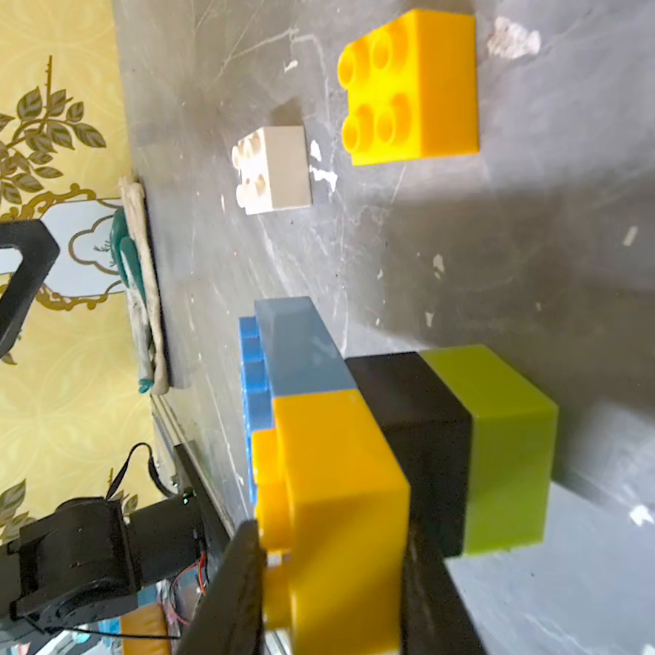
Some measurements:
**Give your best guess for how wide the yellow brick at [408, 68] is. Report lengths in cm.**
From the image, the width of the yellow brick at [408, 68] is estimated at 3 centimetres.

